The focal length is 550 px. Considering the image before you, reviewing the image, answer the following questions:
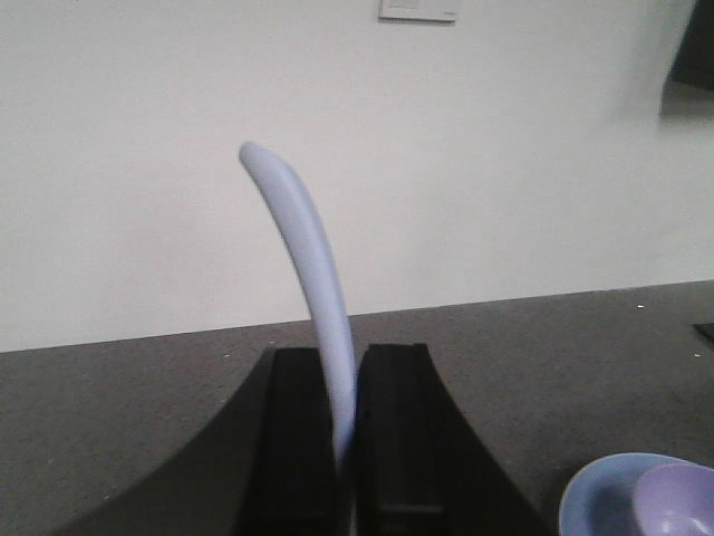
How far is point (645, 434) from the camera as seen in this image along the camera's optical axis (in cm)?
58.8

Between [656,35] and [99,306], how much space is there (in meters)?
0.732

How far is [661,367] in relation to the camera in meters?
0.695

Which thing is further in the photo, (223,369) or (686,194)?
(686,194)

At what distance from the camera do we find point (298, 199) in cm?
9.2

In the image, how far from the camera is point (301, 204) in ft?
0.301

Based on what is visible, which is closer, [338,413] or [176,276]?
[338,413]

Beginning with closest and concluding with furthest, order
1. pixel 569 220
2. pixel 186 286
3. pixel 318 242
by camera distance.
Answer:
pixel 318 242
pixel 186 286
pixel 569 220

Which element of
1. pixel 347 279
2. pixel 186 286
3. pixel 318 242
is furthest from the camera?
pixel 347 279

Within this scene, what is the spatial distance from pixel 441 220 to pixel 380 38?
24.1 cm

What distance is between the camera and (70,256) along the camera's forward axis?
0.587 metres

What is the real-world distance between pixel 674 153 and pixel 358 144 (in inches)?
18.29

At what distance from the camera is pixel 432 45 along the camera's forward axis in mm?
597

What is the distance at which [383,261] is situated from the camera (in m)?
0.710

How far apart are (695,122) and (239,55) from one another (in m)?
0.619

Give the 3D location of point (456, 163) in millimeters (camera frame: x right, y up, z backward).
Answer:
(140, 99, -674)

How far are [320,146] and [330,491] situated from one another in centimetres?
55.8

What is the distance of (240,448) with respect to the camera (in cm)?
7.6

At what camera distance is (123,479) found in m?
0.488

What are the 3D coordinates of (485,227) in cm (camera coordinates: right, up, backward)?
(19.0, 2.3, -73.2)

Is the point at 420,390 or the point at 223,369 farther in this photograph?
the point at 223,369

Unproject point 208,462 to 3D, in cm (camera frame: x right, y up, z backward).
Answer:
(-1.8, -2.9, -7.3)

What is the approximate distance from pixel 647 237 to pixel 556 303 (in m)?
0.175
